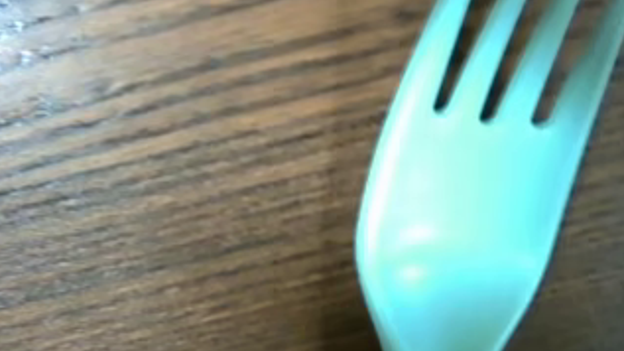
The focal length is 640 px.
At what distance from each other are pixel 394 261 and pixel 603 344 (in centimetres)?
3.9

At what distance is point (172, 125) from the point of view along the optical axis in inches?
3.12

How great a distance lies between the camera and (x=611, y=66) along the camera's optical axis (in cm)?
7.9

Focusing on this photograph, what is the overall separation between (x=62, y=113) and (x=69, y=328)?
3.0 cm

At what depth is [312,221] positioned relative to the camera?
84 millimetres

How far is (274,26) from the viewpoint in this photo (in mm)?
76

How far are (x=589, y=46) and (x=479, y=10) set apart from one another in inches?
0.58

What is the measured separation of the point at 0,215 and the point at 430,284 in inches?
2.17

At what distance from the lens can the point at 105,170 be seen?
8.1cm

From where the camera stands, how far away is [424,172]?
0.078 meters

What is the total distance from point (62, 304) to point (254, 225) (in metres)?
0.029

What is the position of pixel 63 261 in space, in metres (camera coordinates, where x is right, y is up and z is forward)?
(-0.032, -0.011, 0.084)

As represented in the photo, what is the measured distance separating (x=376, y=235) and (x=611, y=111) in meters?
0.034

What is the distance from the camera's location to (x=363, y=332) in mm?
90

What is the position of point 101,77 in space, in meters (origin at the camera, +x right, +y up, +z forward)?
(-0.025, 0.011, 0.077)

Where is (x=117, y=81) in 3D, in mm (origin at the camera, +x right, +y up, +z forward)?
(-23, 11, 77)

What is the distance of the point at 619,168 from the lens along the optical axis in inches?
3.29

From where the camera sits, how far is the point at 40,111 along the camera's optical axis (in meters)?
0.078
